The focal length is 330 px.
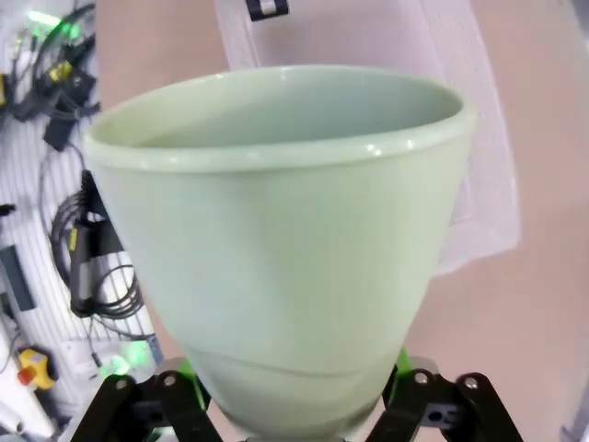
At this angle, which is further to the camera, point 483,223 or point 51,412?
point 51,412

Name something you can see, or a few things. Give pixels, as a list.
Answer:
- cup (285, 239)

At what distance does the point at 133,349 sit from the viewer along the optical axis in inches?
21.98

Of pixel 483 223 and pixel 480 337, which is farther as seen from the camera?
pixel 480 337

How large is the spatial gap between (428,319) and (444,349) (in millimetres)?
51

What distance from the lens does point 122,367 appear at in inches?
21.43

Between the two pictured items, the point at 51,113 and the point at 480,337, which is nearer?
the point at 480,337

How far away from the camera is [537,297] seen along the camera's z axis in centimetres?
33.4

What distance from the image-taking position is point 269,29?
0.301 metres

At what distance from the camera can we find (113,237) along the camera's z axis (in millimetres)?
506

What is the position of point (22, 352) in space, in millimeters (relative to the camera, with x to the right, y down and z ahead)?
(-679, 293, 586)

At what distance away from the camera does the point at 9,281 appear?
1.803 ft

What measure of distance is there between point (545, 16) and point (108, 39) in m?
0.540

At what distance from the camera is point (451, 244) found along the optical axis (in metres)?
0.331

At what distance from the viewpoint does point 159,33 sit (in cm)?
30.7

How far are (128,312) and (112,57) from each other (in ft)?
1.411

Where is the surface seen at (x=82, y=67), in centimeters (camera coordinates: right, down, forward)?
(-37.2, -28.8, 44.2)

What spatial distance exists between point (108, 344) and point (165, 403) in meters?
0.606
